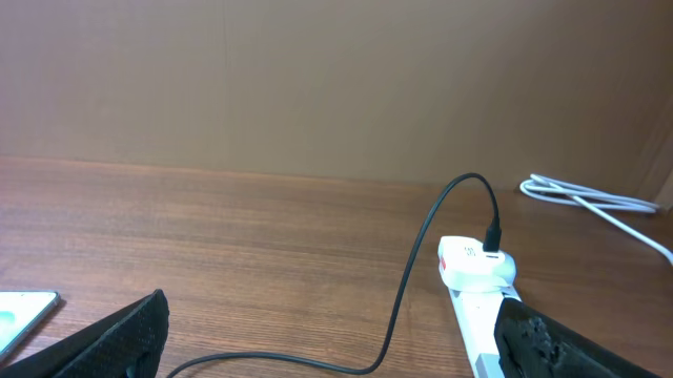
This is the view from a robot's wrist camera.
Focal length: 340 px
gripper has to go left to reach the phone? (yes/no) yes
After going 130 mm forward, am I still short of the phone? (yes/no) yes
